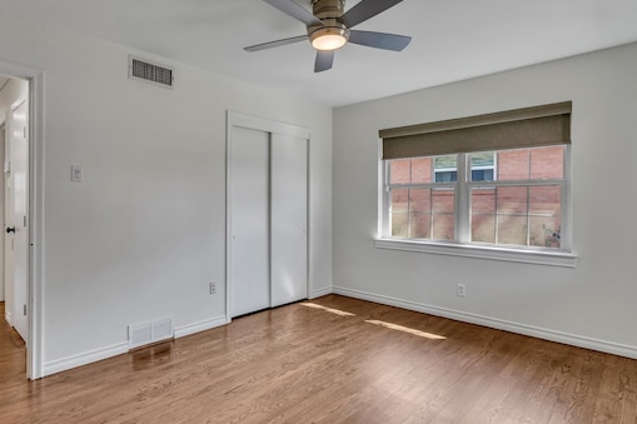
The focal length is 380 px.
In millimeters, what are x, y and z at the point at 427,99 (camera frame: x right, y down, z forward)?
(1178, -1239, 4278)

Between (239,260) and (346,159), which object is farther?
(346,159)

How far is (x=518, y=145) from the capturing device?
3.73 metres

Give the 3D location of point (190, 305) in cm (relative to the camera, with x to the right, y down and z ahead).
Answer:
(-121, 88, 348)

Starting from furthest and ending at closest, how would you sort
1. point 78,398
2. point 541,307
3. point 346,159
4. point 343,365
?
point 346,159
point 541,307
point 343,365
point 78,398

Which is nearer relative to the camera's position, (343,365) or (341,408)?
(341,408)

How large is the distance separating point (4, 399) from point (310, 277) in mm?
3212

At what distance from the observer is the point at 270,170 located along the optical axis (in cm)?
433

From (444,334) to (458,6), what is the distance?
108 inches

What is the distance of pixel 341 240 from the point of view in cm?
504

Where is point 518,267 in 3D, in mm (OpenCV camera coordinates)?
(1850, 512, 3725)

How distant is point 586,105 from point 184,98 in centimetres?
348

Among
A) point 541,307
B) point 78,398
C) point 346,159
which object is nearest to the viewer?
point 78,398

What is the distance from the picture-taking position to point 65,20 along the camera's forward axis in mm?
2486

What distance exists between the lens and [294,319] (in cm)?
400

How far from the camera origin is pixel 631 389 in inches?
107

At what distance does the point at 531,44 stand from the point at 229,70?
101 inches

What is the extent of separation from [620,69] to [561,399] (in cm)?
258

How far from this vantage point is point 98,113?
9.16 feet

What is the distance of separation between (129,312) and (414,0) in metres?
3.09

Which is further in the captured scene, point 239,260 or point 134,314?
point 239,260

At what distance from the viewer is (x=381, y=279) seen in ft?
15.4

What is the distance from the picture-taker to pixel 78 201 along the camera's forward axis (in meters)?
2.70
